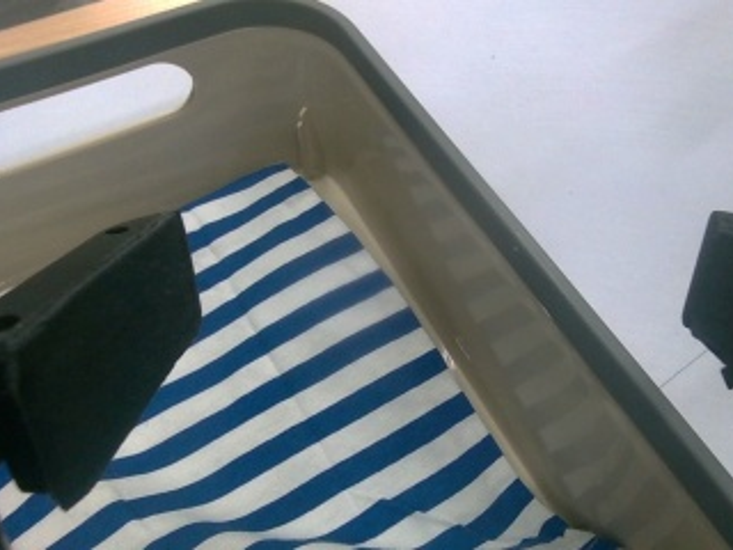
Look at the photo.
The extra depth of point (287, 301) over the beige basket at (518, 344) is 3.8 centimeters.
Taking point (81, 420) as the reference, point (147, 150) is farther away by 13.9 centimeters.
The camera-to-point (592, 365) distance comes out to 12.2 centimeters.
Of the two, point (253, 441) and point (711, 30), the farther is point (711, 30).
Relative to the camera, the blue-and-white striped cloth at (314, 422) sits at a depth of 17.4 centimeters.
